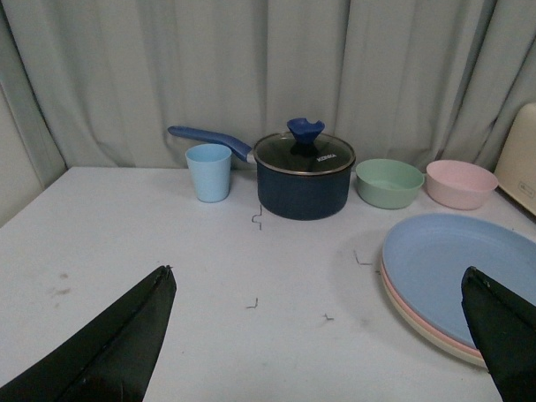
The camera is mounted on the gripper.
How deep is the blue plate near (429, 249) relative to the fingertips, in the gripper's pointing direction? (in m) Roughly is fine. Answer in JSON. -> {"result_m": 0.31}
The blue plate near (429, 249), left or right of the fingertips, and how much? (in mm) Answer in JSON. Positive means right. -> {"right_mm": 202}
